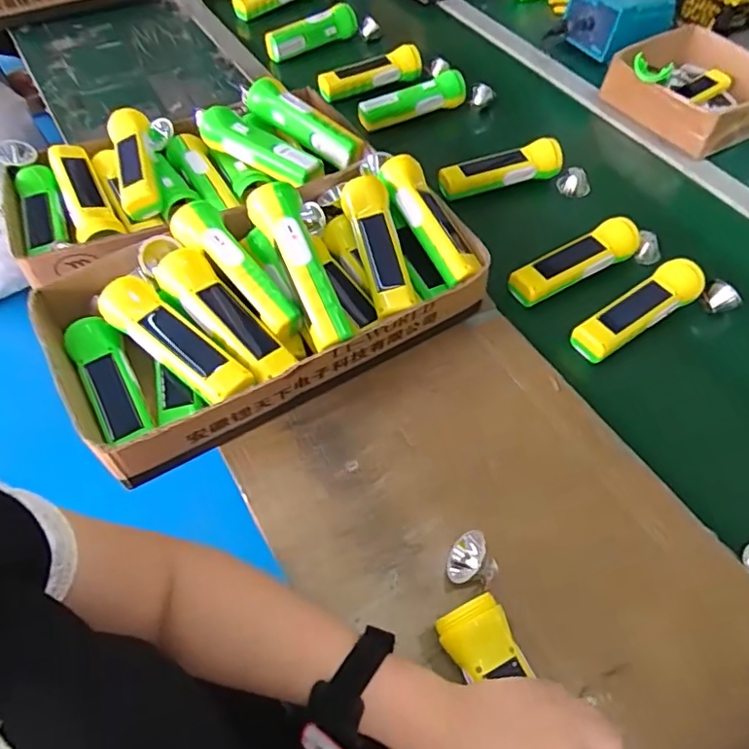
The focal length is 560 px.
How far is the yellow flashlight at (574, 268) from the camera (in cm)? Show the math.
Opposite edges: (510, 292), (639, 229)
Real size ~ 16.8 cm
Size in the image = sqrt((639 - 510)**2 + (292 - 229)**2) = 144 px
Depth = focal length * real size / size in the image = 560 * 16.8 / 144 = 65.3 cm
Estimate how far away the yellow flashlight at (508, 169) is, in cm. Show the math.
Opposite edges: (440, 190), (563, 152)
Real size ~ 17.3 cm
Size in the image = sqrt((563 - 440)**2 + (190 - 152)**2) = 129 px
Depth = focal length * real size / size in the image = 560 * 17.3 / 129 = 75.1 cm
